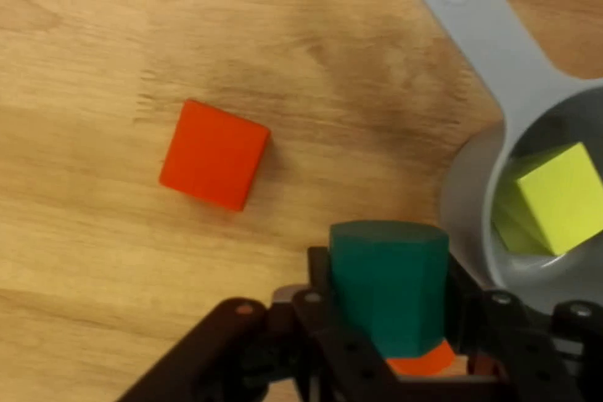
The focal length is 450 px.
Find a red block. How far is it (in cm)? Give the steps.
Pixel: (214, 156)
Edges: (198, 199), (230, 113)
Size in the image = √((230 - 198)² + (199 - 113)²) = 92 px
Real size ≈ 3.3 cm
Depth = focal length · real size / size in the image = 450 · 3.3 / 92 = 16.1 cm
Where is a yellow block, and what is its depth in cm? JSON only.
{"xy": [568, 197], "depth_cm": 16.7}
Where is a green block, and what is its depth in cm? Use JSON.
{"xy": [389, 298], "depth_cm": 13.5}
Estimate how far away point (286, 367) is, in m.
0.121
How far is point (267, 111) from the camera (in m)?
0.190
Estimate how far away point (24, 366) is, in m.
0.198
